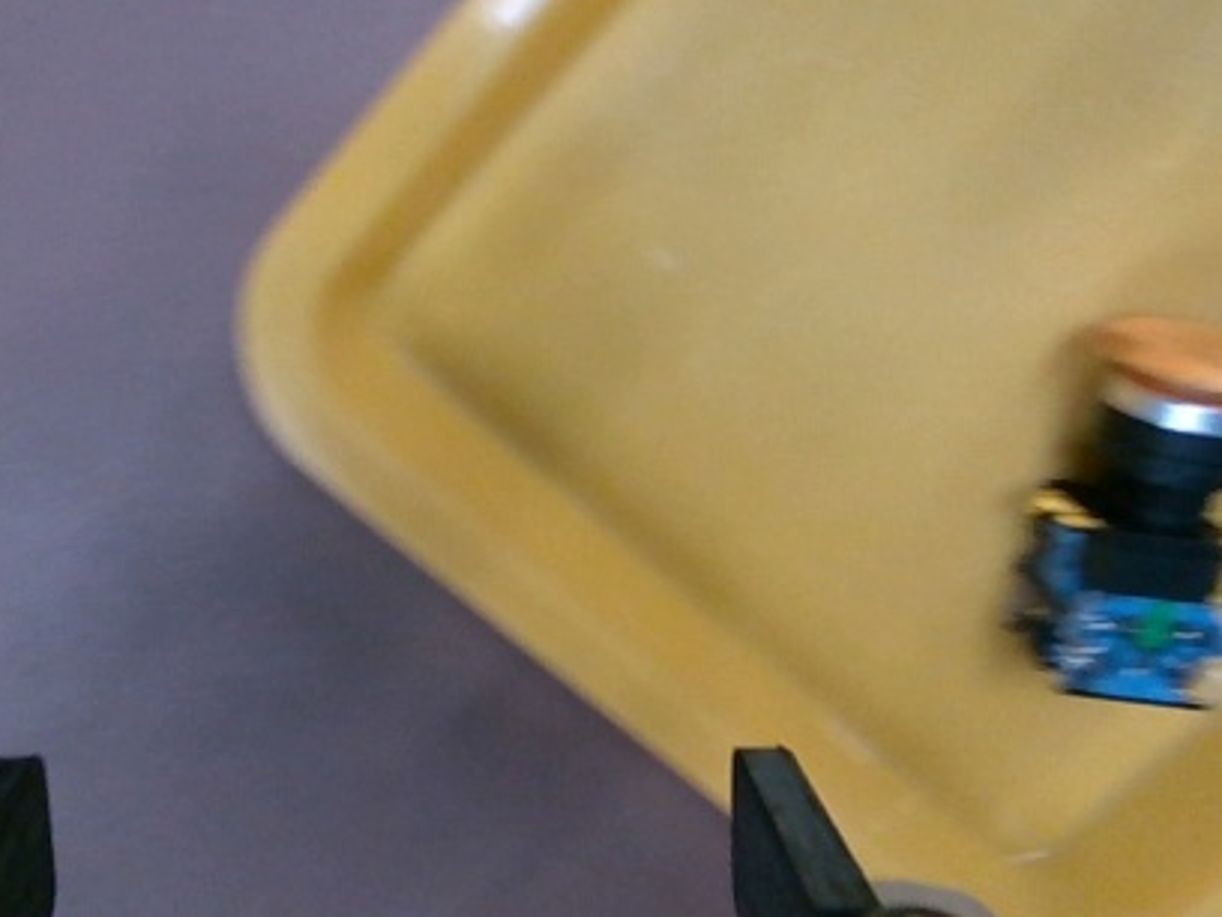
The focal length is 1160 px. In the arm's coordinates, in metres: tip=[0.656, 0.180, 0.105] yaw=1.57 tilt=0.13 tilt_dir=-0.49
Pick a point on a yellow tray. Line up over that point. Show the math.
Yellow tray: pixel (852, 166)
Going straight down, the gripper lands at: (436, 547)
Error right in the picture ≈ 0.088 m
Error up in the picture ≈ 0.077 m
Picture right, in the arm's axes = (cos(yaw), sin(yaw)) = (cos(1.57), sin(1.57)) = (0.001, 1.000)
Picture up, in the arm's axes = (-sin(yaw), cos(yaw)) = (-1.000, 0.001)
Move = error right · picture right + error up · picture up = 0.088 · (0.001, 1.000) + 0.077 · (-1.000, 0.001) = (-0.077, 0.088) m
Goal = tip + move = (0.656, 0.180) + (-0.077, 0.088) = (0.579, 0.268) m
Distance to move = √((-0.077)² + 0.088²) = 0.117 m
Lined up before moving (within 0.02 m)? 0.117 ≥ 0.02, so no
